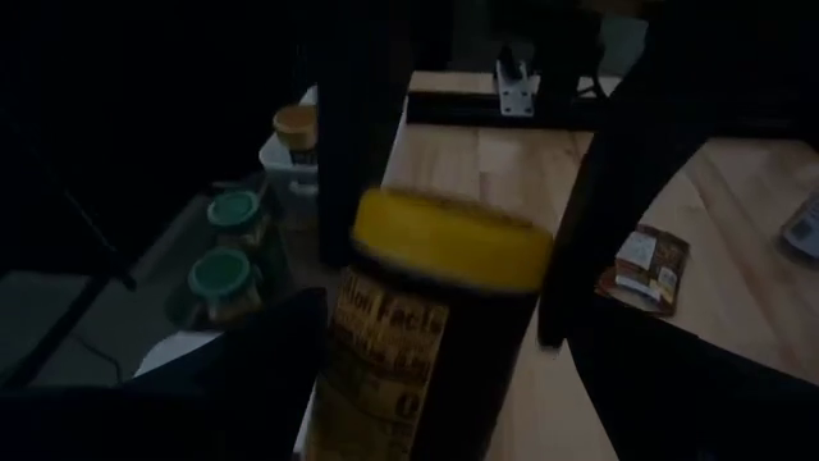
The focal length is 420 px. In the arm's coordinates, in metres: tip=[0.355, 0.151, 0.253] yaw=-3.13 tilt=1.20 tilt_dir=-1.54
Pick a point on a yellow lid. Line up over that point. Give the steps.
Yellow lid: pixel (451, 238)
Where the gripper would land: (450, 306)
Error right in the picture ≈ 0.000 m
Error up in the picture ≈ -0.010 m, ignoring height (the point only appears above the landing spot because of the viewpoint)
Picture right, in the arm's axes = (cos(yaw), sin(yaw)) = (cos(-3.13), sin(-3.13)) = (-1.000, -0.012)
Picture up, in the arm's axes = (-sin(yaw), cos(yaw)) = (0.012, -1.000)
Move = error right × picture right + error up × picture up = 0.000 × (-1.000, -0.012) + (-0.010) × (0.012, -1.000) = (0.000, 0.010) m
Goal = tip + move = (0.355, 0.151) + (0.000, 0.010) = (0.355, 0.161) m
Length of the move = √(0.000² + 0.010²) = 0.010 m
Lined up already (within 0.02 m)? 0.010 < 0.02, so yes
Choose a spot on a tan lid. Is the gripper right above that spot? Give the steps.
Tan lid: pixel (294, 121)
Where the gripper would land: (450, 306)
Error right in the picture ≈ -0.145 m
Error up in the picture ≈ 0.349 m
Picture right, in the arm's axes = (cos(yaw), sin(yaw)) = (cos(-3.13), sin(-3.13)) = (-1.000, -0.012)
Picture up, in the arm's axes = (-sin(yaw), cos(yaw)) = (0.012, -1.000)
Move = error right × picture right + error up × picture up = -0.145 × (-1.000, -0.012) + 0.349 × (0.012, -1.000) = (0.149, -0.347) m
Goal = tip + move = (0.355, 0.151) + (0.149, -0.347) = (0.504, -0.196) m
Length of the move = √(0.149² + (-0.347)²) = 0.378 m
Lined up (within 0.02 m)? 0.378 ≥ 0.02, so no
